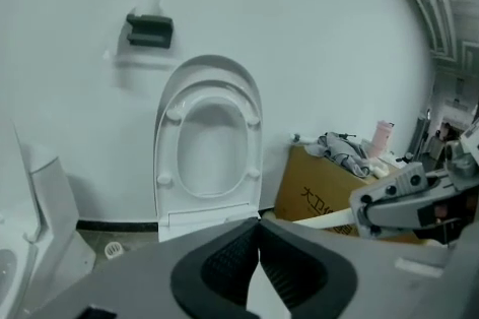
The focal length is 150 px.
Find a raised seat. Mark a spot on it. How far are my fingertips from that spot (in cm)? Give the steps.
Where the fingertips would meet: pixel (262, 214), depth: about 11.0 cm
Raised seat: pixel (210, 142), depth: about 53.1 cm
Ahead = object depth - fingertip depth = 53.1 - 11.0 = 42.1 cm
Right of the fingertips: about -15.5 cm
Down from the fingertips: about -5.8 cm
Distance = sqrt(ahead^2 + right^2 + down^2) = sqrt(42.1^2 + (-15.5)^2 + (-5.8)^2) = 45.2 cm
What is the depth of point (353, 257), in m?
0.05
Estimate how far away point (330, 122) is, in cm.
99.5
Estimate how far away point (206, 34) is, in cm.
56.4
